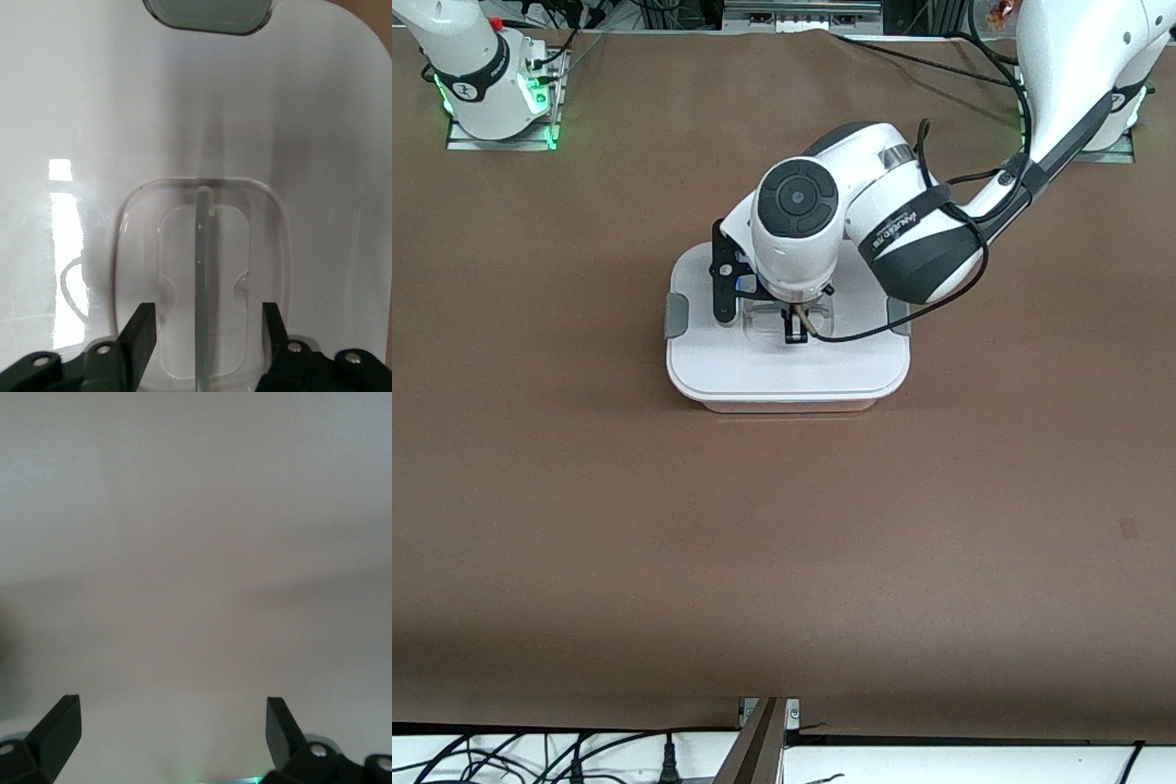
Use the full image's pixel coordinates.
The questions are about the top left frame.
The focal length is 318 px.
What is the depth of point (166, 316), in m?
0.178
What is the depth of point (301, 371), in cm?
10.0
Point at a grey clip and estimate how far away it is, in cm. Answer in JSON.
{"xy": [207, 15], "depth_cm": 17.6}
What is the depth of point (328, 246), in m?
0.195
